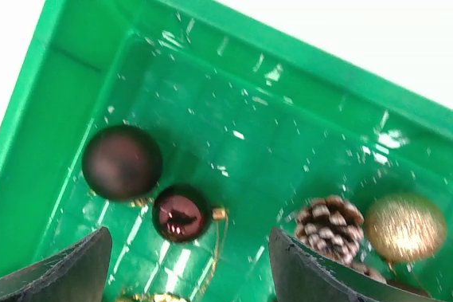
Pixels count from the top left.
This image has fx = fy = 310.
Question: When the gold glitter ball and the larger dark bauble seen at <121, 162> are slid together sideways, which edge of the larger dark bauble seen at <121, 162> makes contact, right or left?
[1] left [2] right
Answer: 2

Question: Would rotating the camera to the left push the pine cone further from the centre of view?
[1] no [2] yes
Answer: 2

Question: If the gold glitter ball were slid straight up to the top edge of the photo, would it still be in the left half?
[1] yes [2] no
Answer: 2

Question: Is it wrong to say the pine cone isn't to the left of the small dark red bauble seen at <181, 213>?
[1] yes [2] no
Answer: 2

Question: Which side of the image, right or left, is farther from the larger dark bauble seen at <121, 162>?
[1] left [2] right
Answer: 2

